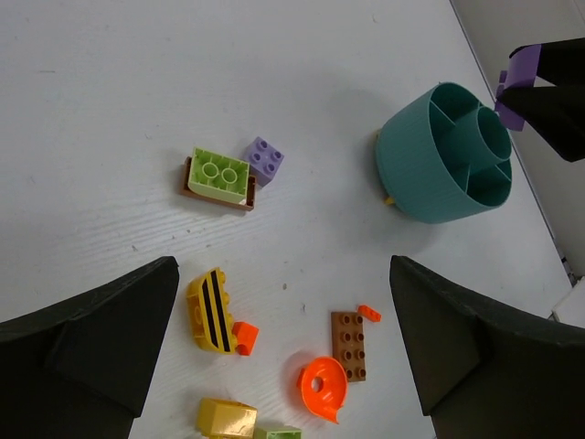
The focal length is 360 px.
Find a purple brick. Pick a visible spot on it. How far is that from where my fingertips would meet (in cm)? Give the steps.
Where the fingertips would meet: pixel (281, 263), depth ≈ 14.9 cm
Purple brick: pixel (265, 159), depth ≈ 32.9 cm
Forward = object depth − fingertip depth = 32.9 − 14.9 = 18.0 cm
Right of the fingertips ≈ -2.1 cm
Down from the fingertips ≈ -7.6 cm
Straight-line distance = √(forward² + right² + down²) = √(18.0² + (-2.1)² + (-7.6)²) = 19.7 cm
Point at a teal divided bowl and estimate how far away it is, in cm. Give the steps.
Pixel: (463, 176)
Edges: (409, 105), (480, 211)
Size in pixels = √((480 − 409)² + (211 − 105)²) = 128 px
Real size ≈ 13.5 cm
Distance from the camera = focal length × real size / size in pixels = 360 × 13.5 / 128 = 38.0 cm
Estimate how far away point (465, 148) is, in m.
0.37
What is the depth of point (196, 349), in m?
0.27
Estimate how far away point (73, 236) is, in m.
0.25
